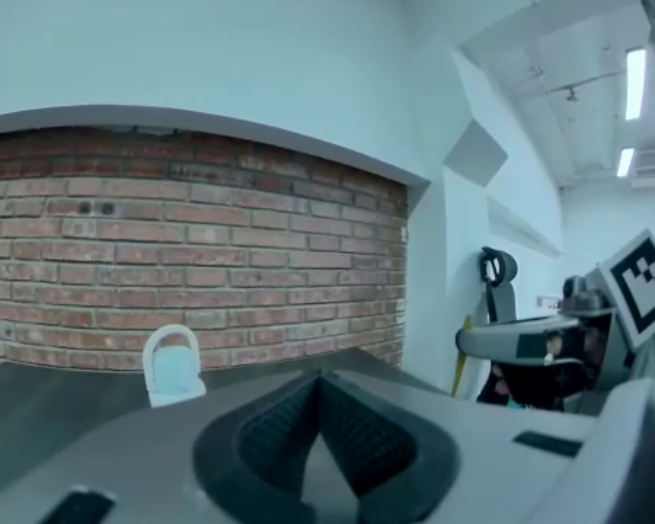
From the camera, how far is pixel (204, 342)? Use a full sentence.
Pixel (204, 342) lies at roughly 0.537 meters from the camera.
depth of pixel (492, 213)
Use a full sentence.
Pixel (492, 213) has a depth from the camera of 1.273 meters.
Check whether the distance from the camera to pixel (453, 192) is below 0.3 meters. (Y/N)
N
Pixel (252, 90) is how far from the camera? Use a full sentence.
From the lens, pixel (252, 90) is about 0.472 meters away.
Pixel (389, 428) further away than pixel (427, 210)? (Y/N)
N
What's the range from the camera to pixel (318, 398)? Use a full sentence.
The distance from the camera to pixel (318, 398) comes out to 0.098 meters.
